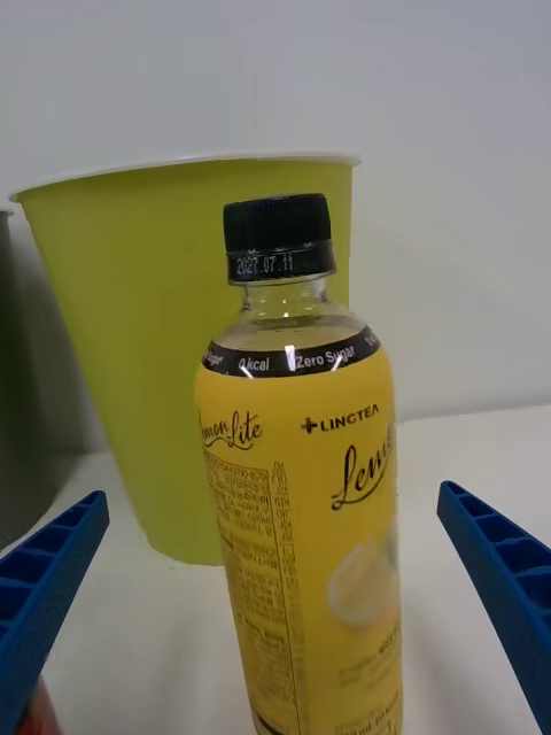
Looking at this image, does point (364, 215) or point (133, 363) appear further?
point (364, 215)

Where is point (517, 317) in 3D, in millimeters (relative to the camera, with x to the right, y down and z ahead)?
(227, -48, 418)

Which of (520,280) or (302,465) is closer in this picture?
(302,465)

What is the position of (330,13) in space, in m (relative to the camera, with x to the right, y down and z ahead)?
(0.041, -0.263, 0.330)

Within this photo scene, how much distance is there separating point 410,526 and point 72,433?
0.325 m

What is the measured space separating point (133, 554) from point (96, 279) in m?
0.188

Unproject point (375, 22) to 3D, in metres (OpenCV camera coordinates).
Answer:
(0.076, -0.258, 0.332)

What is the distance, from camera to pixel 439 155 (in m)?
0.366

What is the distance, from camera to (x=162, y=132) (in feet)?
1.156

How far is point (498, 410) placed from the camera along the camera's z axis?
443 mm

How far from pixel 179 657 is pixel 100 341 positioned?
167 millimetres

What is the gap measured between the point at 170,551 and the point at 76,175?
8.97 inches

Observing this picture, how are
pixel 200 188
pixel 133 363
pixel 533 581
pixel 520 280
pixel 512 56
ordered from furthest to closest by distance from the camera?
pixel 520 280 → pixel 512 56 → pixel 133 363 → pixel 200 188 → pixel 533 581

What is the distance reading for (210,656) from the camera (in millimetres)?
224

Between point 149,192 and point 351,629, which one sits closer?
point 351,629

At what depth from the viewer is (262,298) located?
0.126 m

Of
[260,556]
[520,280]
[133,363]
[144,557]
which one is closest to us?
[260,556]

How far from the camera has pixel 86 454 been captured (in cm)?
45.4

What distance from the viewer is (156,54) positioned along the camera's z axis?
1.095 feet

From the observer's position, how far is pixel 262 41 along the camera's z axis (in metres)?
0.334

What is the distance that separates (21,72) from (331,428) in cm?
37.9

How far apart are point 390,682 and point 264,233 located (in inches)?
6.27

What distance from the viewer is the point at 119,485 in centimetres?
39.0
